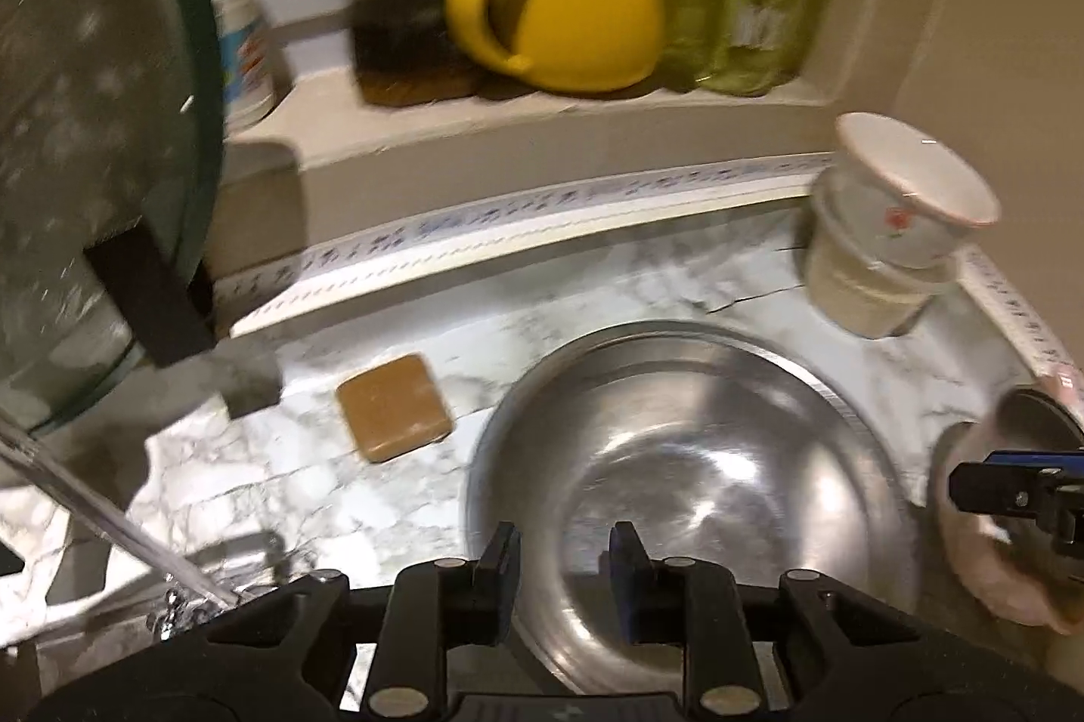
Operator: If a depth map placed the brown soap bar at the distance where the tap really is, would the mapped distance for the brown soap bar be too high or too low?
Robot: too low
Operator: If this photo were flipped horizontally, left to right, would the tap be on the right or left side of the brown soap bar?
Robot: right
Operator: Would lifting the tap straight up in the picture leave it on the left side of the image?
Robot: yes
